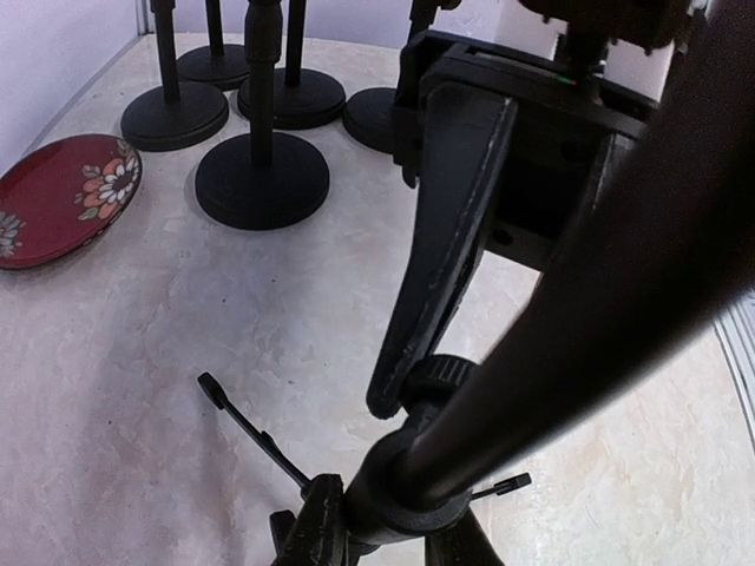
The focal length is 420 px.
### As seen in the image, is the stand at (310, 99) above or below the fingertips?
Above

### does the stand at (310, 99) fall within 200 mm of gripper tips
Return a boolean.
False

